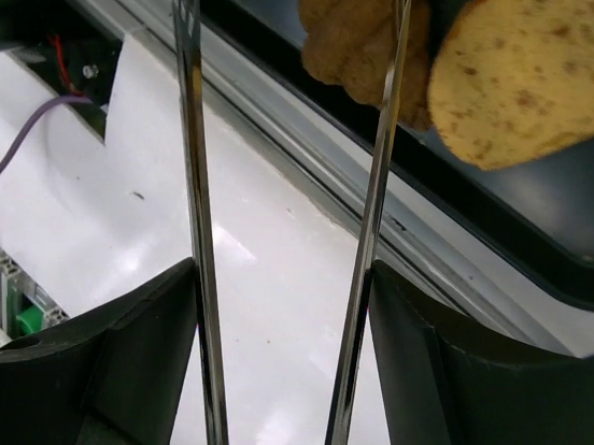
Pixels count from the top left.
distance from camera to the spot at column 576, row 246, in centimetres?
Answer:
23.6
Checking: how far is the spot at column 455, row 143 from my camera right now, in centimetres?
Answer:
22.1
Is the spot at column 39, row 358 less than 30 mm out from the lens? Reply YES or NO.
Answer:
NO.
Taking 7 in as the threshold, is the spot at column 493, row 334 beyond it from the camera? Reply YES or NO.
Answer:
NO.
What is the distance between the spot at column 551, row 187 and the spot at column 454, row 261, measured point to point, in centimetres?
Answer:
8.0
